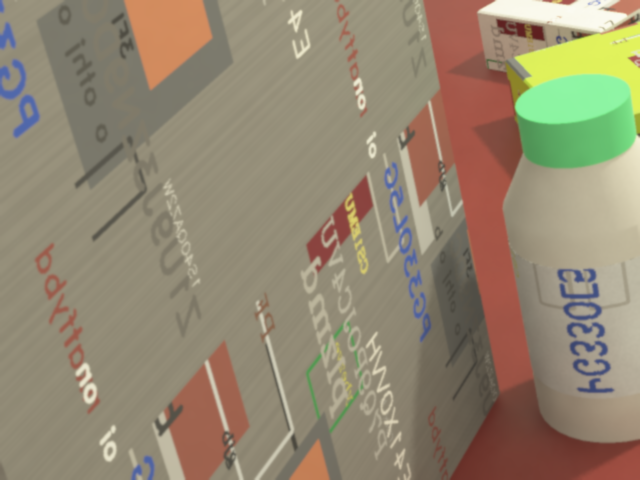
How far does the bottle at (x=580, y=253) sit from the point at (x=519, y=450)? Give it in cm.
6.6
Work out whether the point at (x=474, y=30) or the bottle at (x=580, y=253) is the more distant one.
point at (x=474, y=30)
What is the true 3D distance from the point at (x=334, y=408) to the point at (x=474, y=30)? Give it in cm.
39.0
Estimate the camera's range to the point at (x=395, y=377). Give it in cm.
40.0
